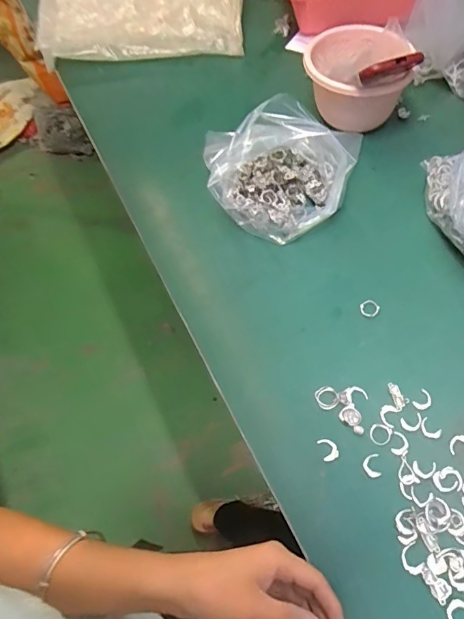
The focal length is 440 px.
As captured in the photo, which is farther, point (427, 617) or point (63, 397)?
point (63, 397)

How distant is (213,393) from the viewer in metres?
1.203

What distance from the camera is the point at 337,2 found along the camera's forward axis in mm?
688

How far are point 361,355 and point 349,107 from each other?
1.175ft

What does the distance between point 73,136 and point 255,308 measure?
1444mm

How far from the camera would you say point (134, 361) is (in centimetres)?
128.6

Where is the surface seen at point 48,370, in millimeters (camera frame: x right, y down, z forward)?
(-504, 175, 1319)

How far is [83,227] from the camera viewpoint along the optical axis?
1.523 metres

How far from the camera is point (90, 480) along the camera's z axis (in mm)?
1210

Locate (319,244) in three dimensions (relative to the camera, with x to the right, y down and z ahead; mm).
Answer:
(107, -77, 527)

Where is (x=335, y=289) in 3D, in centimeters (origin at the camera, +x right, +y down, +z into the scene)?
(12.0, -2.1, 49.6)

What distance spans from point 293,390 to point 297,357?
0.122ft

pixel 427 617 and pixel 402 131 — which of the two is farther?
pixel 402 131

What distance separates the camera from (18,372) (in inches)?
52.15

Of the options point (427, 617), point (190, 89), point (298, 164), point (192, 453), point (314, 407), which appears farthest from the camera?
point (192, 453)

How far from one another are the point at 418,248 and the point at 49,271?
4.015 ft

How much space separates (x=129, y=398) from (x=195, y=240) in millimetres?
803

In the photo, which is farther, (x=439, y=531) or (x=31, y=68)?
(x=31, y=68)

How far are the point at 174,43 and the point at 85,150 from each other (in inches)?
42.09

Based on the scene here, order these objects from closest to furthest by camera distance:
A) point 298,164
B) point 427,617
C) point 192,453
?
point 427,617 → point 298,164 → point 192,453

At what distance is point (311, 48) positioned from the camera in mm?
610

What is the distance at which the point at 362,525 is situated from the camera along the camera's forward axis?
37.1 cm

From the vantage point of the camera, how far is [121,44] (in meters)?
0.757
